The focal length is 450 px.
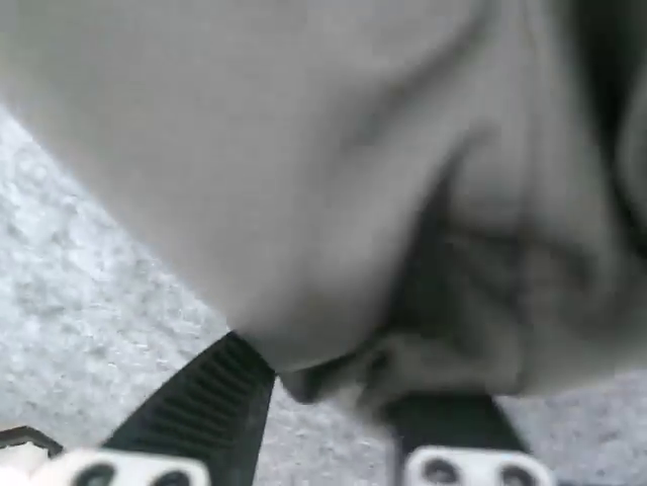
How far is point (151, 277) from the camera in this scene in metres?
0.153

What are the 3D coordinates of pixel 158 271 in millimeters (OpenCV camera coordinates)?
(-58, 9, 151)

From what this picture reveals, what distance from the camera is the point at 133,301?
0.524ft

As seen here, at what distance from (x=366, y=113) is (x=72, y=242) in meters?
0.106

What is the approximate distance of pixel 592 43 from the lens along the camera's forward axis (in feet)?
0.306

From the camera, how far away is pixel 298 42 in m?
0.102

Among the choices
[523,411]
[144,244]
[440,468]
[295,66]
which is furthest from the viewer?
[523,411]

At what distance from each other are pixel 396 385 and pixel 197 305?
0.275ft

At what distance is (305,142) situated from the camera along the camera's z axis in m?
0.114

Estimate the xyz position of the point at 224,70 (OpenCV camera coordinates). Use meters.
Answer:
(-0.026, -0.041, 0.108)

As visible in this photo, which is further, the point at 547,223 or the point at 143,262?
the point at 143,262

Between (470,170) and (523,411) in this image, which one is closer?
(470,170)

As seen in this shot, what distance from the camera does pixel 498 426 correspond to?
0.278ft

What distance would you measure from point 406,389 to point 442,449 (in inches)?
0.84

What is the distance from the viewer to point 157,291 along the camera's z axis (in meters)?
0.156

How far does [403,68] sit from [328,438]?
14.9cm

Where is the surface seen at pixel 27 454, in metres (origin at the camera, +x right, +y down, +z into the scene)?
(-0.146, 0.101, 0.217)

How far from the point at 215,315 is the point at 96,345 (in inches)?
2.16

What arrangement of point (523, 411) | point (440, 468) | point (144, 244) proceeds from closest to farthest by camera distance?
point (440, 468), point (144, 244), point (523, 411)

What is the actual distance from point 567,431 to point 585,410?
1.3cm

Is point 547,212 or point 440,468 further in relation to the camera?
point 547,212

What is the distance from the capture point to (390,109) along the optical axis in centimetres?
10.6

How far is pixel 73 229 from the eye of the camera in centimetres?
14.6
